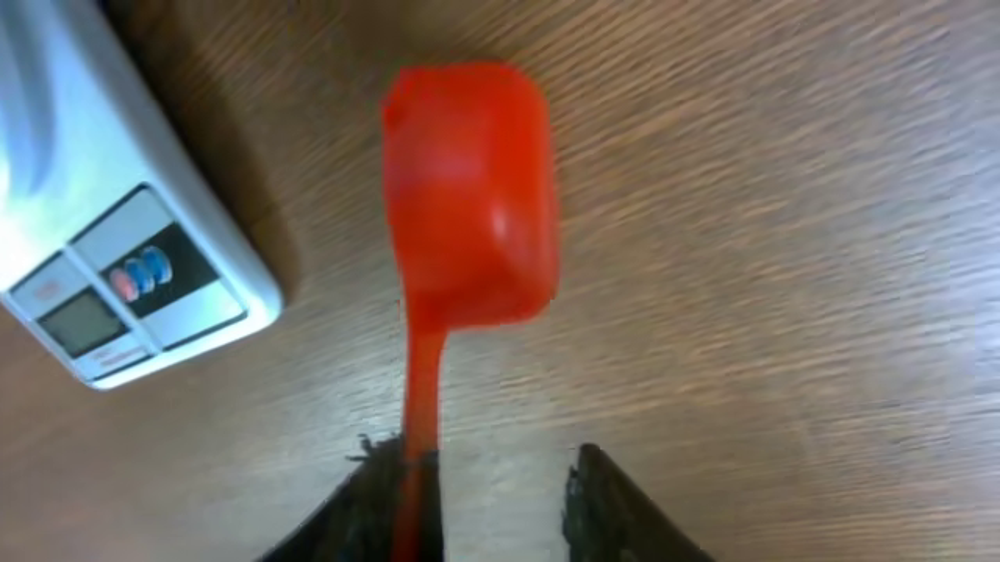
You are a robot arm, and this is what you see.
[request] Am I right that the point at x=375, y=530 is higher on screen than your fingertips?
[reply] No.
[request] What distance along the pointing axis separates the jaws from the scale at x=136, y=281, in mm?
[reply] Close to 107 mm.
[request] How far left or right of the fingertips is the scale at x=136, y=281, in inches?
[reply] It's 5.6 in to the left.
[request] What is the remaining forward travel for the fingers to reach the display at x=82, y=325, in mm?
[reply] It's 127 mm.
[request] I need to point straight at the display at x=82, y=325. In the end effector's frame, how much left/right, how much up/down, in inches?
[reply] It's 7.5 in to the left and 1.7 in down.
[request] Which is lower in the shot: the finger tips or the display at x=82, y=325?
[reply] In the shot, the finger tips appear lower than the display at x=82, y=325.
